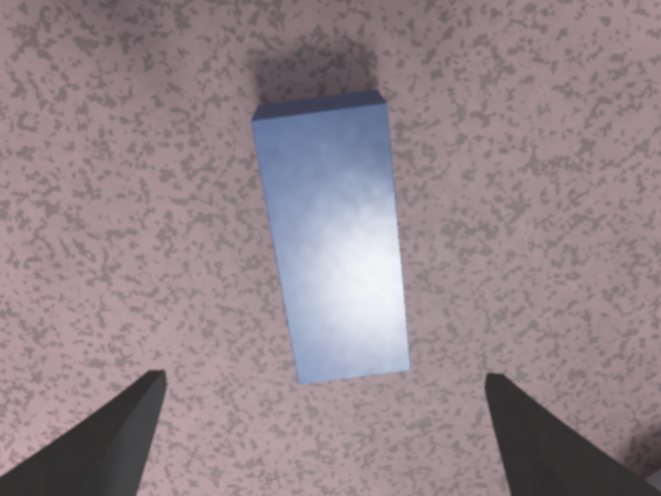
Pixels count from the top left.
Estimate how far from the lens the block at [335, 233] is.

Around 18.1 centimetres

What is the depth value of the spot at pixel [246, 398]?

Around 23.8 centimetres

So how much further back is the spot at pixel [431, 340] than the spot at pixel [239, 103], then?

Around 3.9 centimetres

